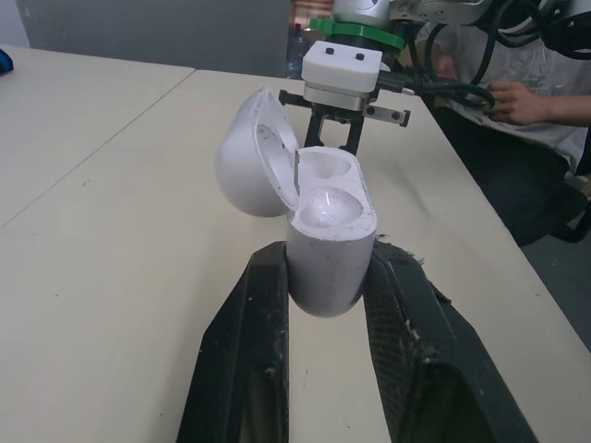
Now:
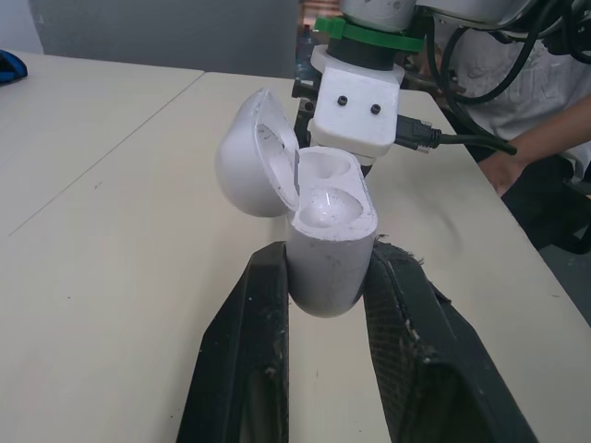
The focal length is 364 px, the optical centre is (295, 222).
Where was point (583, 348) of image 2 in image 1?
[564, 345]
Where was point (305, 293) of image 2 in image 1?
on the gripper
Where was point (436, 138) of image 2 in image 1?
moved
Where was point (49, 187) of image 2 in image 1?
[37, 184]
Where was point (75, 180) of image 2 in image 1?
[63, 177]
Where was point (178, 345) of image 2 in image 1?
[169, 343]
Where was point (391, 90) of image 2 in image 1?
moved
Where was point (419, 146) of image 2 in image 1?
moved
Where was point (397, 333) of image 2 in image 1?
on the gripper
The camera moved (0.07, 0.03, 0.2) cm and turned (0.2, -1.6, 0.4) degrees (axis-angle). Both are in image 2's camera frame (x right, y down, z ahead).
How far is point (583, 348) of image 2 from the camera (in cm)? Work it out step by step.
Same point in image 1: (564, 345)
Lens distortion: small
Corrected for the turn = (564, 345) rotated by (-0.2, 1.6, -0.4) degrees = (581, 347)
Parallax in x = 581 - 583 = -2 px, too small to triangulate
Depth: about 21.8 cm
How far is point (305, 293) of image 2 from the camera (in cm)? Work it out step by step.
Same point in image 1: it moves with the camera, so can't triangulate
Depth: about 8.6 cm
